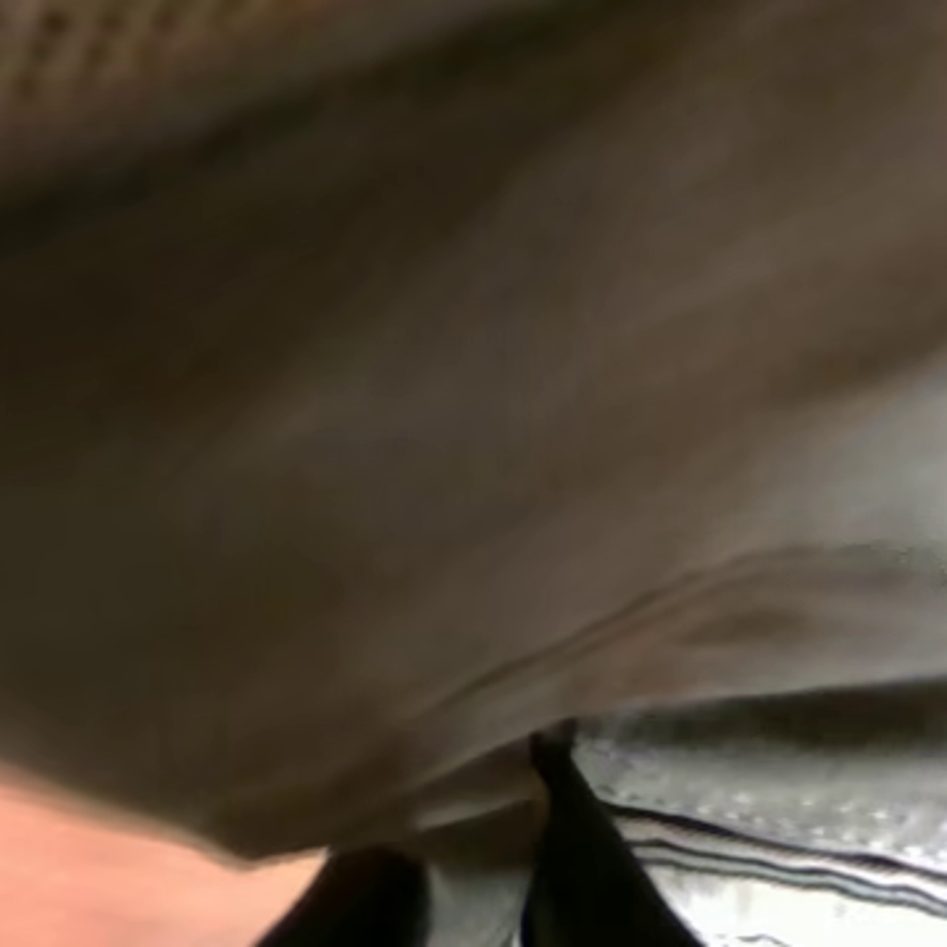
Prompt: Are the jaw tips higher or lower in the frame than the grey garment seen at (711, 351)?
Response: lower

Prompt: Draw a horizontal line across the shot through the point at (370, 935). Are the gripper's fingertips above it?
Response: yes

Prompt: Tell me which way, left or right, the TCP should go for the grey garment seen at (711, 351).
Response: right

